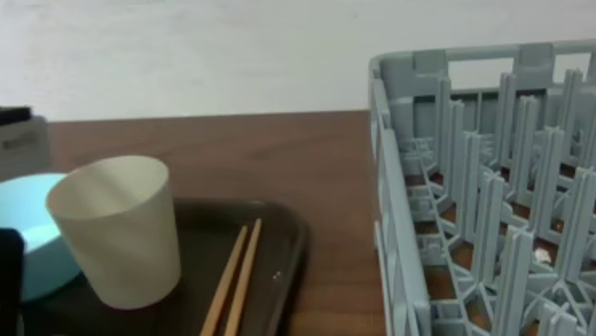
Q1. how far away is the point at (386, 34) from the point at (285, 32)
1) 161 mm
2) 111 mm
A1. 2)

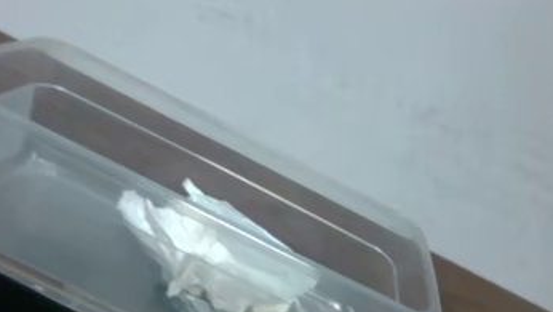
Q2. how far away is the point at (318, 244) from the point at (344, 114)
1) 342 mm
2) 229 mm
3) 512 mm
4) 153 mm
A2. 2)

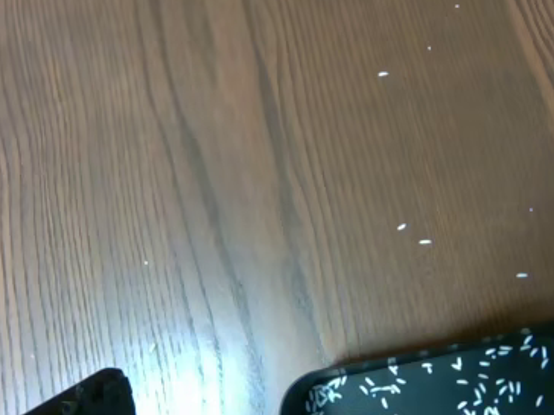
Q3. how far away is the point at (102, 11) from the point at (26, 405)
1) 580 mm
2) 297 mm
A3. 2)

